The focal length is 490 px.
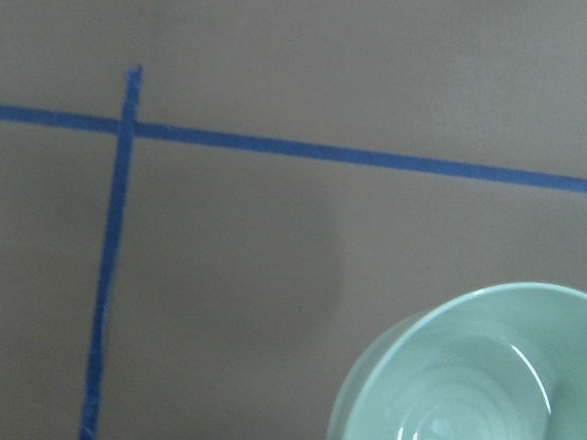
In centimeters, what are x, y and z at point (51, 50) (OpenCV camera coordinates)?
(-14.4, -10.1, 29.0)

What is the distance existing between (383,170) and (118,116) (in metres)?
0.162

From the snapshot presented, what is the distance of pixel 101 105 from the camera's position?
11.42 inches

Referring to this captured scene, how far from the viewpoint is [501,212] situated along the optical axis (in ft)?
1.007

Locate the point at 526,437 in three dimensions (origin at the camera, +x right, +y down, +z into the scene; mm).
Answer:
(104, 98, 220)

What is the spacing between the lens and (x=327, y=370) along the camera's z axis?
0.936ft

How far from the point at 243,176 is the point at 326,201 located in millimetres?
52

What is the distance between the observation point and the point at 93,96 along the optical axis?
290 mm

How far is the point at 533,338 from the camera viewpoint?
21.3 cm

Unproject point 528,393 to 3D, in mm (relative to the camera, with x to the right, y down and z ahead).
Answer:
(106, 78, 220)

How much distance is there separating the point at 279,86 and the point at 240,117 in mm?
31

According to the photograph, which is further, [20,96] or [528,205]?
[528,205]

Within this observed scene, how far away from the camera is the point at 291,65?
0.995 ft

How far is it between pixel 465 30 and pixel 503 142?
0.256 feet

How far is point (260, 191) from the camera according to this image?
0.293 metres

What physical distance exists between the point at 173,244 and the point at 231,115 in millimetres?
85

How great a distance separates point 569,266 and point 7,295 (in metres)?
0.335

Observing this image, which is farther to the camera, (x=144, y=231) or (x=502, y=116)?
(x=502, y=116)

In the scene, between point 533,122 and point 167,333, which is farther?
point 533,122

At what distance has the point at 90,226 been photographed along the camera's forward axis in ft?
0.928

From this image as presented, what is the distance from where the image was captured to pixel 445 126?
31.0 cm
